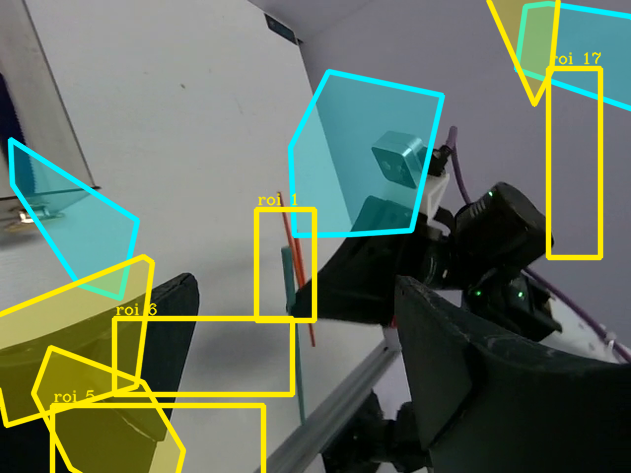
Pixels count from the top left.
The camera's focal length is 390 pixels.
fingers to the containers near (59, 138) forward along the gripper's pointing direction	18 centimeters
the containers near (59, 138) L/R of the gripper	left
